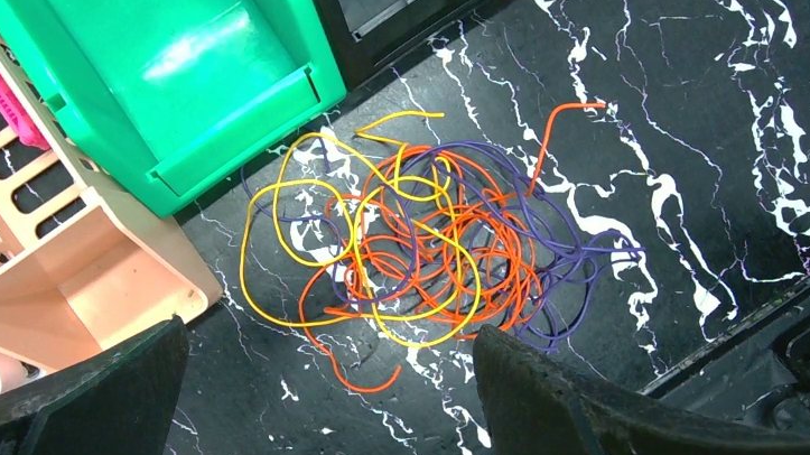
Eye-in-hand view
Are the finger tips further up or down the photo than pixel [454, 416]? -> up
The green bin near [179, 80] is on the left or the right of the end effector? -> left
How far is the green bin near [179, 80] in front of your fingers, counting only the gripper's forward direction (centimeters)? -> 18.0
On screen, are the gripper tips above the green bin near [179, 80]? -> no
